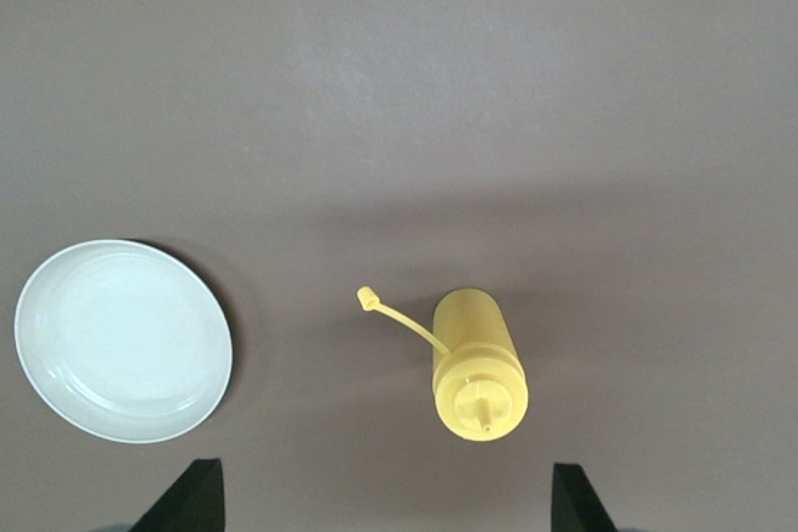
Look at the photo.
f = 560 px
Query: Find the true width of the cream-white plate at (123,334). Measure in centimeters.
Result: About 19.8 cm.
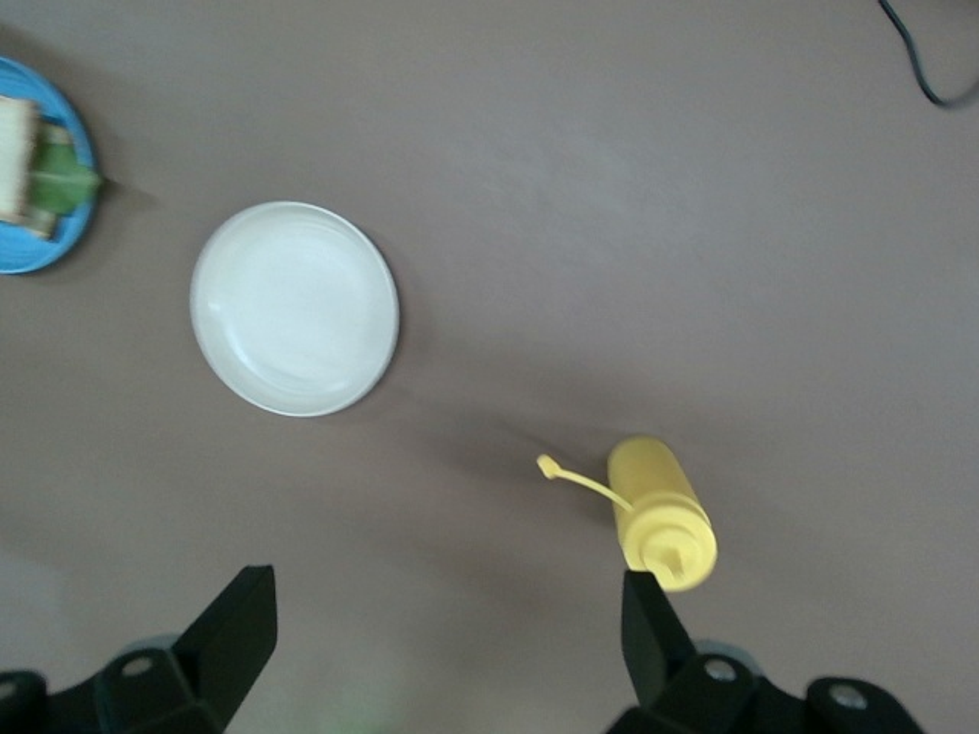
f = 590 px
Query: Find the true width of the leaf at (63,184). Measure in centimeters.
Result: About 6.1 cm.
